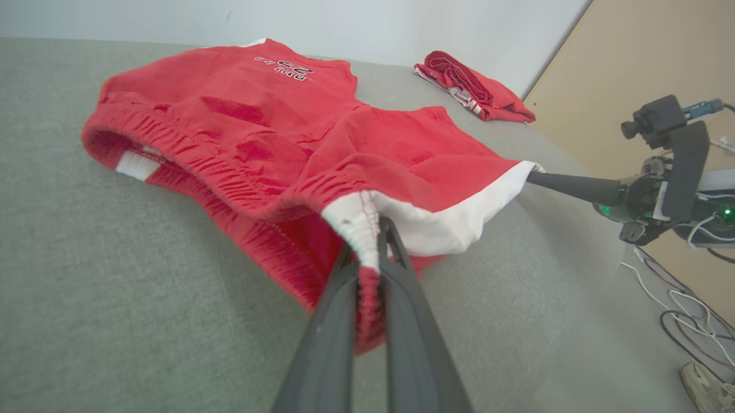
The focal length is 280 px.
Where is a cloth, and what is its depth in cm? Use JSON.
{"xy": [478, 92], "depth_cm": 45.1}
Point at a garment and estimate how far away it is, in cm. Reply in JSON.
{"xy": [236, 125], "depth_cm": 19.2}
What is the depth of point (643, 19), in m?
0.972
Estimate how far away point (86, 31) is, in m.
0.357
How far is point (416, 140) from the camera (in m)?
0.306
